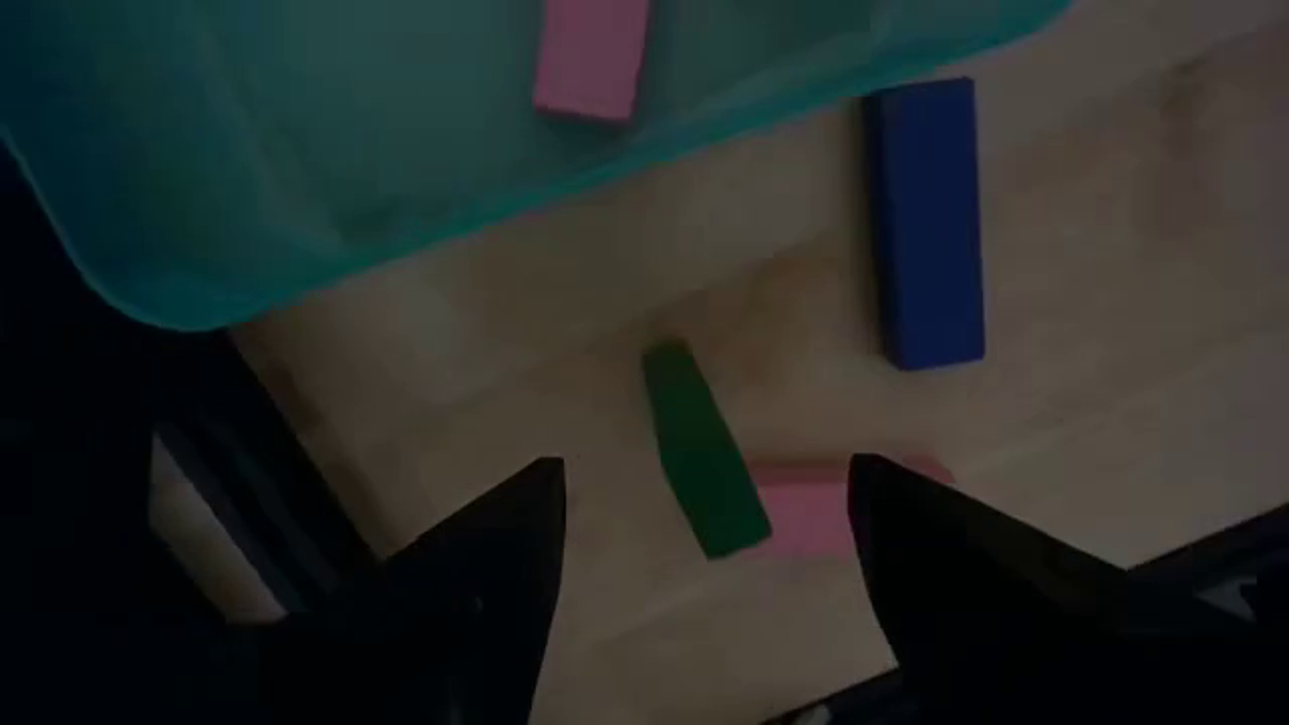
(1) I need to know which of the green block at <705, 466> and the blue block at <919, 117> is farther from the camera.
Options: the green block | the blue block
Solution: the blue block
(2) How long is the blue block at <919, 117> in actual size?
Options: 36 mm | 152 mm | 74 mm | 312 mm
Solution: 74 mm
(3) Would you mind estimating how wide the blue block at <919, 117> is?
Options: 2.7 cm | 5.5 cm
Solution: 2.7 cm
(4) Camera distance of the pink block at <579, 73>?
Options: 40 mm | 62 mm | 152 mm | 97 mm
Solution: 152 mm
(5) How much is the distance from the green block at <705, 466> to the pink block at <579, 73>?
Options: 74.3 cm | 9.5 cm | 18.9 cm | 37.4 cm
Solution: 9.5 cm
